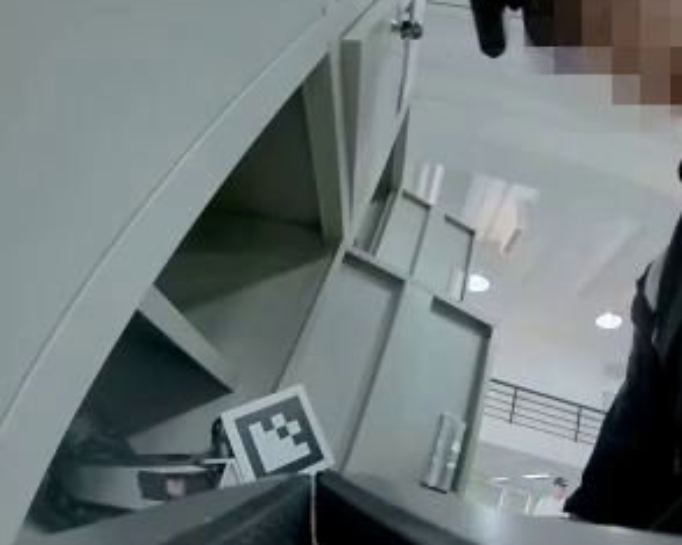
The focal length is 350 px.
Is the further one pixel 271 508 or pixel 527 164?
pixel 527 164

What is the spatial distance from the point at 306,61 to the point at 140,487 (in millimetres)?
321

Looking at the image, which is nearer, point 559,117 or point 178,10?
point 178,10

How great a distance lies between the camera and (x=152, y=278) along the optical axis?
0.143 metres

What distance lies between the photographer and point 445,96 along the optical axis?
1.844m

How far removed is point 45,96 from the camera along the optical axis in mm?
74

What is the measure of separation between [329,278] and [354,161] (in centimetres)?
14.8

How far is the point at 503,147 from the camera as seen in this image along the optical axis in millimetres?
1788

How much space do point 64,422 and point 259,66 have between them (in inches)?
7.86

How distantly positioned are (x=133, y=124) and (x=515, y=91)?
6.738 ft

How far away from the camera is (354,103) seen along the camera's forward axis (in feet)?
1.134

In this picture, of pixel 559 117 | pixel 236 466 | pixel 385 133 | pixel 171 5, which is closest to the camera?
pixel 171 5

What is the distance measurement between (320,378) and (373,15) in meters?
0.408

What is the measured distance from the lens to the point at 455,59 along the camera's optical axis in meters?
1.662

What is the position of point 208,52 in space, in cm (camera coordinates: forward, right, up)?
(13.8, -5.6, 9.9)

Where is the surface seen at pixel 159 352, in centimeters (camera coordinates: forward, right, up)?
(40.2, -23.0, -9.9)

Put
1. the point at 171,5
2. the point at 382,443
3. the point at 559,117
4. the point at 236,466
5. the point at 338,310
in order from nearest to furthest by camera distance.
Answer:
the point at 171,5 → the point at 236,466 → the point at 382,443 → the point at 338,310 → the point at 559,117

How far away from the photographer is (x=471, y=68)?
166.8 centimetres

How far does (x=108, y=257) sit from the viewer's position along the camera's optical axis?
0.115 meters

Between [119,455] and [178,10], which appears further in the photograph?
[119,455]

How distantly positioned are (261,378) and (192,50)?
34.5cm

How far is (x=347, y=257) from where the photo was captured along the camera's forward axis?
1.576 ft

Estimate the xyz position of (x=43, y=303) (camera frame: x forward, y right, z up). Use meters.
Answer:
(0.090, -0.095, -0.008)
